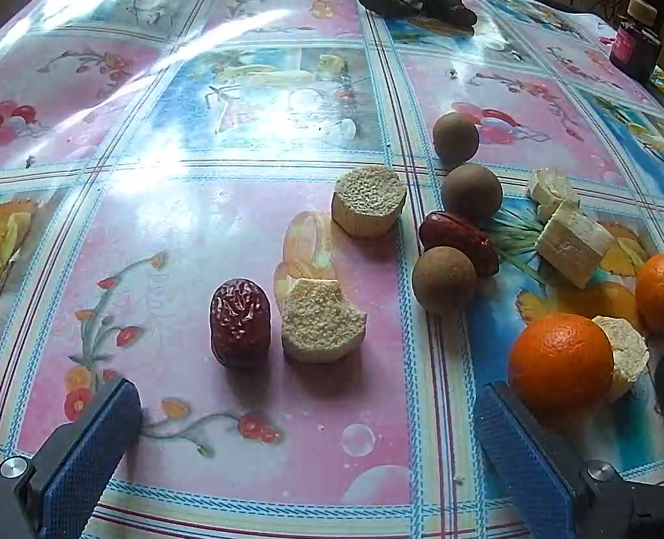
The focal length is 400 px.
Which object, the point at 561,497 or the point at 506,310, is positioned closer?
the point at 561,497

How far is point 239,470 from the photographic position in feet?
0.324

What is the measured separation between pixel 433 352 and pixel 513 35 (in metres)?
0.353

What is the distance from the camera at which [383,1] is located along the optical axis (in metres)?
0.304

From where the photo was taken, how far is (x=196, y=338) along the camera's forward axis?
0.400 ft

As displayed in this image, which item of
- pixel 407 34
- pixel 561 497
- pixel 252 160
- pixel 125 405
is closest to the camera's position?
pixel 561 497

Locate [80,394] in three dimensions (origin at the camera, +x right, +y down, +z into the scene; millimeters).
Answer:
(-81, 40, 107)

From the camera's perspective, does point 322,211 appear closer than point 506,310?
No

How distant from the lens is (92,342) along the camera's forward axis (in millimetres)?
118

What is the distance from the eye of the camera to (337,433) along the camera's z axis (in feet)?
0.351

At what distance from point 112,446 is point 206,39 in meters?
0.283

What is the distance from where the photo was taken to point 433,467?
0.335 feet

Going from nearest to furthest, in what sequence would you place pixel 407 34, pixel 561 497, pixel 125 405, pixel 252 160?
pixel 561 497 < pixel 125 405 < pixel 252 160 < pixel 407 34

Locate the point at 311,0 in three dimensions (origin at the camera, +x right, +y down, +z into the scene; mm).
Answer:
(-15, -252, 315)

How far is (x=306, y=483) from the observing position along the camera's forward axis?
0.098 metres

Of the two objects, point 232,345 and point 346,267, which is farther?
point 346,267

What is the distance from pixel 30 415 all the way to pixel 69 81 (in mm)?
224

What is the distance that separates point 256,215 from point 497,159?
0.122 m

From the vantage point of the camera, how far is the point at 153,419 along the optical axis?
10.5 centimetres

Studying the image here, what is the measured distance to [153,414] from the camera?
0.349 ft

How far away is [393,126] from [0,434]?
0.714 ft

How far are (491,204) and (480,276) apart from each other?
0.031m

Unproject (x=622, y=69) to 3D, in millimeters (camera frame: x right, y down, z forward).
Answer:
(330, -224, 322)
